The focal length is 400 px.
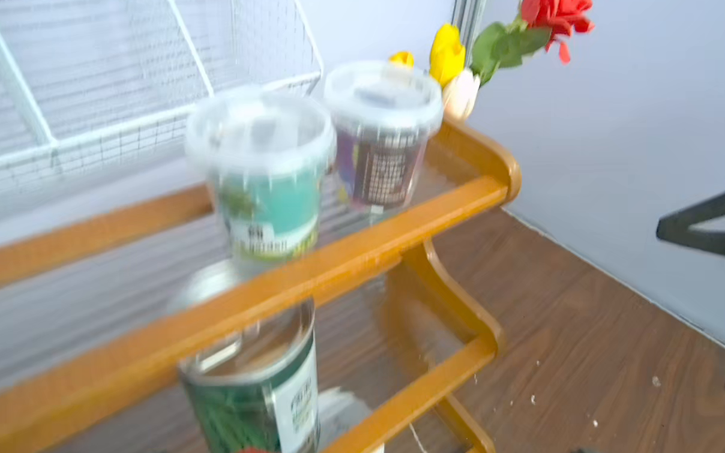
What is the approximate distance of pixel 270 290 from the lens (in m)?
0.197

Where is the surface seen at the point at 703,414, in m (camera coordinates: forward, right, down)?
(0.483, 0.414, 0.216)

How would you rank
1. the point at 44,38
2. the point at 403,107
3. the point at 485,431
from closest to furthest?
the point at 403,107
the point at 44,38
the point at 485,431

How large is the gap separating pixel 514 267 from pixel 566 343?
0.136 m

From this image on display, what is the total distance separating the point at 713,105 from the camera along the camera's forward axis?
20.60 inches

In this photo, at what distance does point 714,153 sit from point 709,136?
2.3cm

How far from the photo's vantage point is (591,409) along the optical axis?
18.79 inches

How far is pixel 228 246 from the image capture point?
0.700 feet

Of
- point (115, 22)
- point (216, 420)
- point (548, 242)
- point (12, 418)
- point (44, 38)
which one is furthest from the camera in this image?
point (548, 242)

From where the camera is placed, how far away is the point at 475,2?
698 millimetres

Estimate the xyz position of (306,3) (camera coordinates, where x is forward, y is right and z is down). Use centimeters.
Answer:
(53.0, -7.2, -26.7)

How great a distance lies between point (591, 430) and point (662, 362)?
0.164 metres

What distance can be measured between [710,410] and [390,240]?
0.529 metres

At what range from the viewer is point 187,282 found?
199mm

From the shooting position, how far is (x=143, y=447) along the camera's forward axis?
10.62 inches

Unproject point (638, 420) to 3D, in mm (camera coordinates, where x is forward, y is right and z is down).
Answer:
(472, 328, 217)

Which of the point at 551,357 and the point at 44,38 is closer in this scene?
the point at 44,38

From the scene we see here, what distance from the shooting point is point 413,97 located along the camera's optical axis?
23.0 centimetres

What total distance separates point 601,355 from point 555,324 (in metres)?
0.065

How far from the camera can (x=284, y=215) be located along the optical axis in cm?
19.0

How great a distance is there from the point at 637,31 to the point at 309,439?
0.631m

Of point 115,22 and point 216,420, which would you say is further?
point 115,22

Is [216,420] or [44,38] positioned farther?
[44,38]
